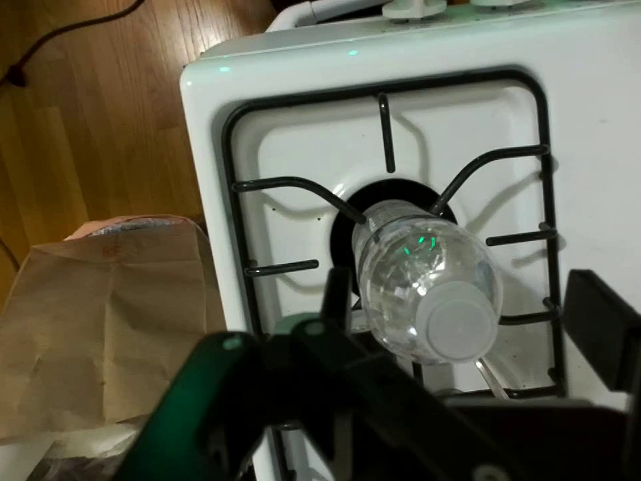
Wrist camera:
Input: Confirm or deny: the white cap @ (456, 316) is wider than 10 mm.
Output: Yep.
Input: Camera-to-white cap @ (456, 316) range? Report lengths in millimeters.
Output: 175 mm.
